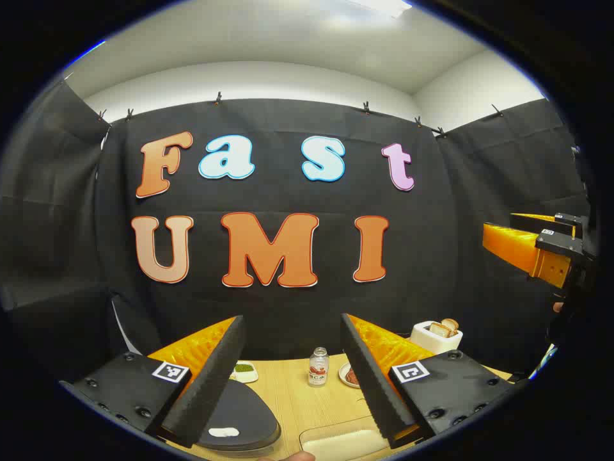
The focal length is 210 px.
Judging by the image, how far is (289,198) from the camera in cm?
75.6

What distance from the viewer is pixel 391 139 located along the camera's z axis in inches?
33.26

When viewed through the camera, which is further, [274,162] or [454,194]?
[454,194]

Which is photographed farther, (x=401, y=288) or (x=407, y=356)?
(x=401, y=288)

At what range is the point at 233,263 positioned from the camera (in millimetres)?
719

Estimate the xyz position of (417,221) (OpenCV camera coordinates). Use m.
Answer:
(0.498, -0.049, 0.827)

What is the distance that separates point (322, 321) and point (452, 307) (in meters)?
0.760

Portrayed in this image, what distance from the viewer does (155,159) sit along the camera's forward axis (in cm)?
68.5

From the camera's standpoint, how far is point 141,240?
0.671 m

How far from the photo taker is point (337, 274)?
0.768 m

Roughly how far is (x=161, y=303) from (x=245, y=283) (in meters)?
0.426

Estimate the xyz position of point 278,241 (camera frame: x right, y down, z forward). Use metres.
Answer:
(-0.104, 0.047, 0.743)

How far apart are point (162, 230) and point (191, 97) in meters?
0.870

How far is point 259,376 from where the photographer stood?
0.576m

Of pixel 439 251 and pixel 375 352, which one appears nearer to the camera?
pixel 375 352

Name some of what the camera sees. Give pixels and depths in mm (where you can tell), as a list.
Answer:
- rice cooker (238, 416)
- wooden table (295, 397)
- small bottle (318, 365): 494 mm

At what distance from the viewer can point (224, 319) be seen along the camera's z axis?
707mm

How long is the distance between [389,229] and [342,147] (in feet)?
1.433
